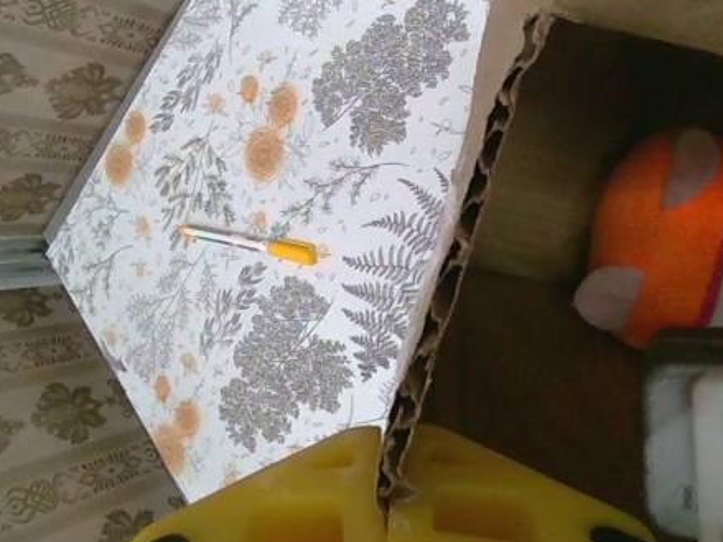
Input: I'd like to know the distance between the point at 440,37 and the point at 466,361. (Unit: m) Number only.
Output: 0.261
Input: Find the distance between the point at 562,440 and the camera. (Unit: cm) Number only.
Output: 20.7
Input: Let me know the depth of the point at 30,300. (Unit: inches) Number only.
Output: 27.7
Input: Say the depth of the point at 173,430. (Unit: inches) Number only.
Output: 23.0
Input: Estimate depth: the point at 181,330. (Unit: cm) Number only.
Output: 57.1
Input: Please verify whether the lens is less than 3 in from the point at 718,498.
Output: No
